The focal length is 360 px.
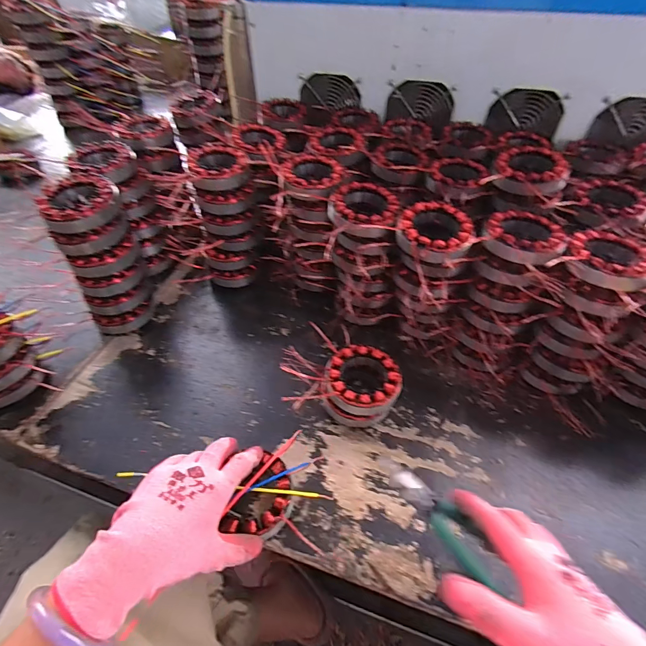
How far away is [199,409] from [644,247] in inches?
21.52

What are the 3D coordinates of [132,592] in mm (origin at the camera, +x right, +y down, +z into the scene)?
(-127, 179, 242)

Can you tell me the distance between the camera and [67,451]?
0.418 m

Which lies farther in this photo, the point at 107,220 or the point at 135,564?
the point at 107,220

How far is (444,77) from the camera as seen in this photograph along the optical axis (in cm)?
58.5

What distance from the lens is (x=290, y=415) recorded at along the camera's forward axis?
18.11 inches

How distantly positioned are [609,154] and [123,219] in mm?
700

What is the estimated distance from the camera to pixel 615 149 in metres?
0.548

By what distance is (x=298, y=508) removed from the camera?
383mm

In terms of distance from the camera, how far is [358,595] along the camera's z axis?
64.5cm

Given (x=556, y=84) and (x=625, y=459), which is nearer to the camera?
(x=625, y=459)

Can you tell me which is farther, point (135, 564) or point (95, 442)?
point (95, 442)

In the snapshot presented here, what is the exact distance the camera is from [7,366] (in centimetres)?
41.6

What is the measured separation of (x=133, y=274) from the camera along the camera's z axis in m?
0.495

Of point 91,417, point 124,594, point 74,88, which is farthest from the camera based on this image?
point 74,88

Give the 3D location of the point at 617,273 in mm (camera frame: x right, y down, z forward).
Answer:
(295, -50, 365)

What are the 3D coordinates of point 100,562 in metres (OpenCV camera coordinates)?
(-0.148, 0.159, 0.241)

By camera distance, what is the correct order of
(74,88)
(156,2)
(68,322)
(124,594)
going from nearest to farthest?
(124,594)
(68,322)
(74,88)
(156,2)

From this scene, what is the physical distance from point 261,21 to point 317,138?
0.222m

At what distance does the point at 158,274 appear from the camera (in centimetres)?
61.2

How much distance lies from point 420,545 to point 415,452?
0.096 metres

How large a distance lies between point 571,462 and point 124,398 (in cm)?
54.8

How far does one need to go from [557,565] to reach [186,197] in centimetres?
52.8
